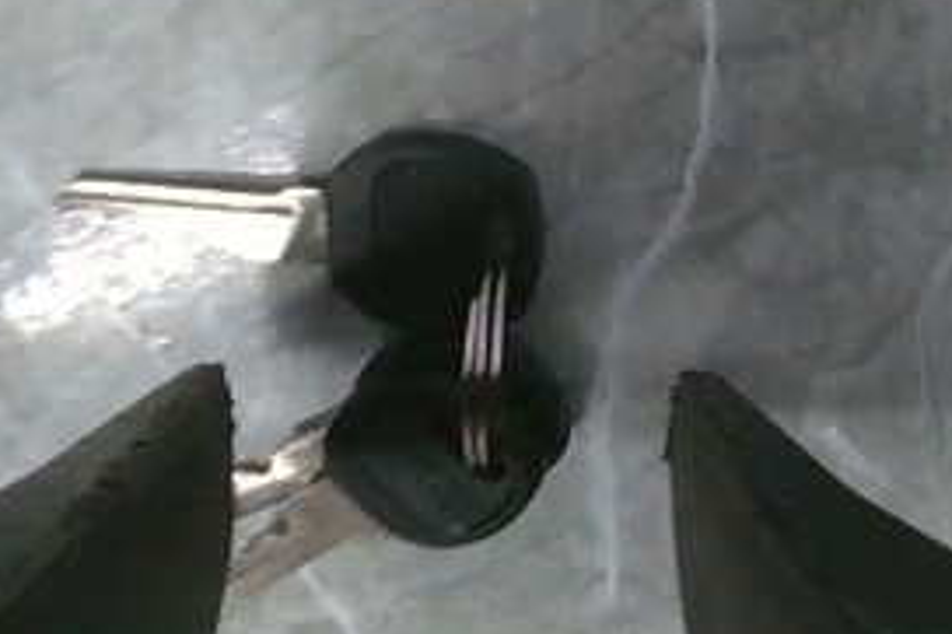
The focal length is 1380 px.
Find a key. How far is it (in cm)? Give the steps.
Position in the image: (376, 467)
Endpoints: (367, 364), (409, 541)
Apparent size = √((409 - 367)² + (541 - 364)²) = 182 px
Physical size ≈ 2.1 cm
Distance = focal length × physical size / apparent size = 1380 × 2.1 / 182 = 15.9 cm
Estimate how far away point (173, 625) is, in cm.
11.8
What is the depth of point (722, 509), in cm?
10.7
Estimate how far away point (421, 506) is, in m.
0.153
